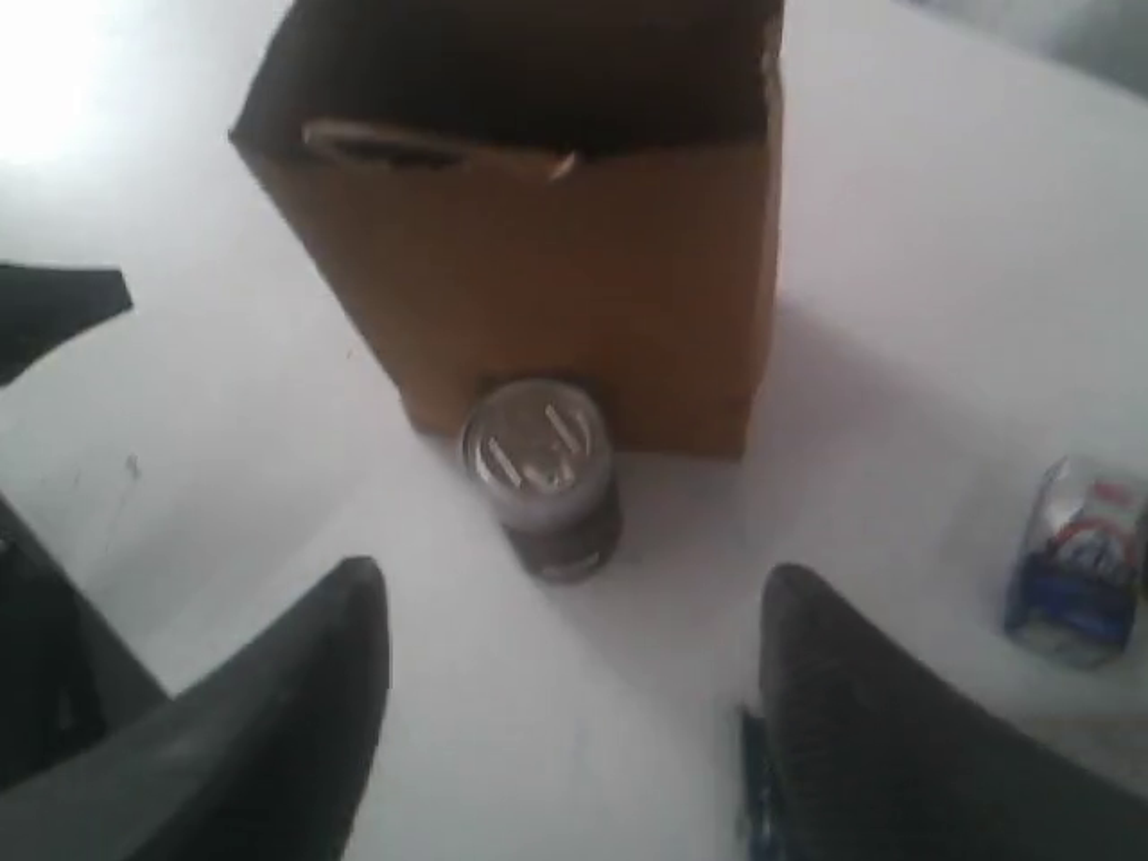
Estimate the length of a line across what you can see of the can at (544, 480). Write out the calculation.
True span ≈ 6.3 cm
Edge pixels: (494, 512), (608, 440)
Span in the image = √((608 − 494)² + (512 − 440)²) = 135 px
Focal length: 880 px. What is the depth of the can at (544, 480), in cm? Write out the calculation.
Depth = focal length × true span / span in the image = 880 × 6.3 / 135 = 41.1 cm
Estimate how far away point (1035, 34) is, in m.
0.766
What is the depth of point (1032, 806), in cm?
6.6
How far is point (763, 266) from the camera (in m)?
0.364
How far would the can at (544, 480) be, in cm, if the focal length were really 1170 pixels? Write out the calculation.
Depth = focal length × true span / span in the image = 1170 × 6.3 / 135 = 54.6 cm
